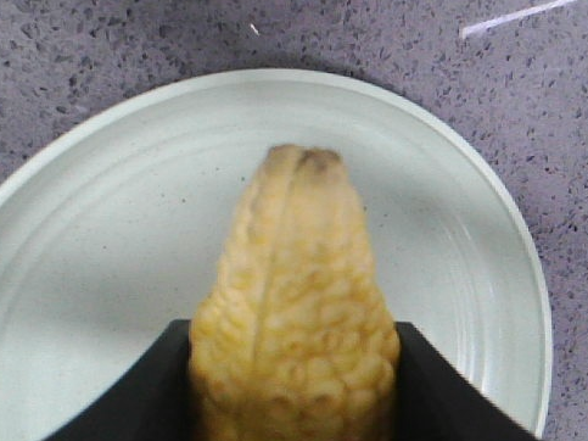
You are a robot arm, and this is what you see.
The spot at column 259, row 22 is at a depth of 18.2 cm.
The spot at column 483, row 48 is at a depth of 19.6 cm.
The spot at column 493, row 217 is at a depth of 20.4 cm.
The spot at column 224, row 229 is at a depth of 18.4 cm.
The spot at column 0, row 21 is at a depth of 16.1 cm.
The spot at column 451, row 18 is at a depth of 18.8 cm.
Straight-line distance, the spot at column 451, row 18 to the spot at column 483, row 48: 1.6 cm.
